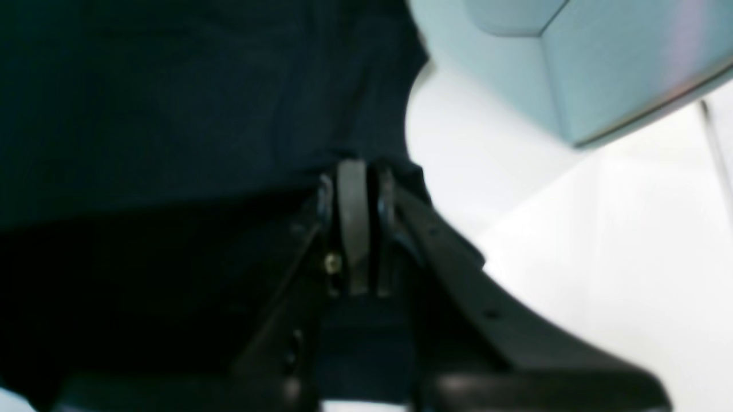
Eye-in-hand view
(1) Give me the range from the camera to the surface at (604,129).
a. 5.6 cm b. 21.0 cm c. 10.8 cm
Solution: b
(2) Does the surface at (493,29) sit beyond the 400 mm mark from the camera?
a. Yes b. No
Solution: b
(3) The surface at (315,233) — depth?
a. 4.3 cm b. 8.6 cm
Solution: b
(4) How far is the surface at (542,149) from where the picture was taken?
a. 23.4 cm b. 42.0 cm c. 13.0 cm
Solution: a
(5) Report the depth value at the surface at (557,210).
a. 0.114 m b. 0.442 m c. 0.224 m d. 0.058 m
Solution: c
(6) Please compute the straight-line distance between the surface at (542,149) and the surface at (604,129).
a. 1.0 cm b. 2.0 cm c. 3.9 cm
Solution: c
